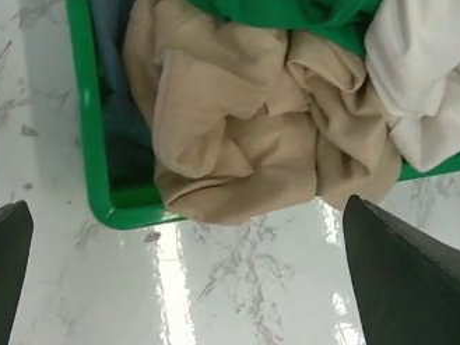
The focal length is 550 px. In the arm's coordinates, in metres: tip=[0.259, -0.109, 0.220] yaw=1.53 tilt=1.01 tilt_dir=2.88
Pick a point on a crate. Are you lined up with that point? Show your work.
Crate: pixel (125, 207)
Spot straight below the gripper: (95, 206)
Error right in the picture: about 0.016 m
Error up in the picture: about -0.001 m
Picture right, in the arm's axes = (cos(yaw), sin(yaw)) = (cos(1.53), sin(1.53)) = (0.041, 0.999)
Picture up, in the arm's axes = (-sin(yaw), cos(yaw)) = (-0.999, 0.041)
Move = error right * picture right + error up * picture up = 0.016 * (0.041, 0.999) + (-0.001) * (-0.999, 0.041) = (0.002, 0.016) m
New position = tip + move = (0.259, -0.109) + (0.002, 0.016) = (0.261, -0.093) m
Length of the move = sqrt(0.002^2 + 0.016^2) = 0.016 m
Lined up (within 0.02 m)? 0.016 < 0.02, so yes
